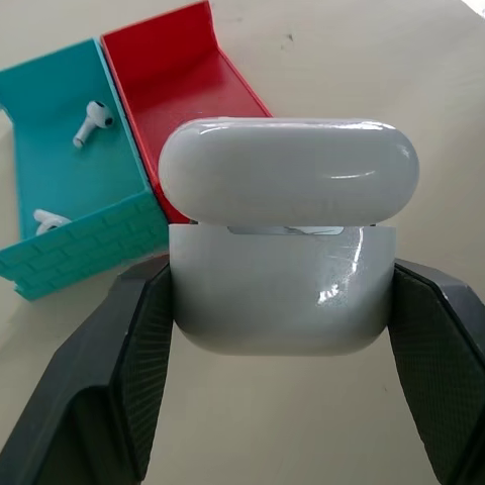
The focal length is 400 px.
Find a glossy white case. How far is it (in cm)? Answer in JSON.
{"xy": [281, 274], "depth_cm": 8.3}
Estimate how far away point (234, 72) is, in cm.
30.1
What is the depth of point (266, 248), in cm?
8.3
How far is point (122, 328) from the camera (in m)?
0.065
